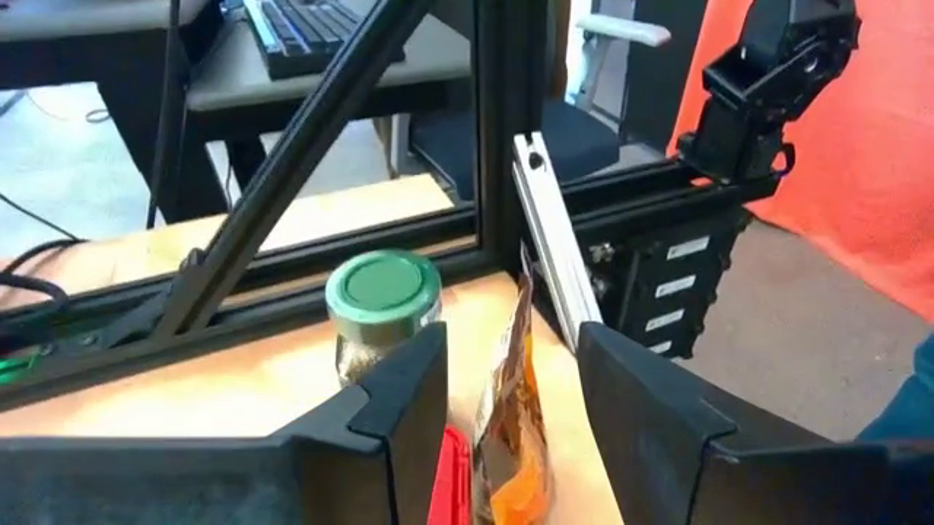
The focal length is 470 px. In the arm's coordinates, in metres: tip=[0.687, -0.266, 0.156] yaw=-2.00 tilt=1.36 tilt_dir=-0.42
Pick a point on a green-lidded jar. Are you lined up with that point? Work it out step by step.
Green-lidded jar: pixel (381, 309)
Where the gripper would land, going straight down: below the picture
Error right in the picture ≈ -0.045 m
Error up in the picture ≈ 0.056 m
Picture right, in the arm's axes = (cos(yaw), sin(yaw)) = (cos(-2.00), sin(-2.00)) = (-0.416, -0.909)
Picture up, in the arm's axes = (-sin(yaw), cos(yaw)) = (0.909, -0.416)
Move = error right * picture right + error up * picture up = -0.045 * (-0.416, -0.909) + 0.056 * (0.909, -0.416) = (0.070, 0.018) m
Goal = tip + move = (0.687, -0.266) + (0.070, 0.018) = (0.757, -0.248) m
Length of the move = sqrt(0.070^2 + 0.018^2) = 0.072 m
Lined up (within 0.02 m)? 0.072 >= 0.02, so no
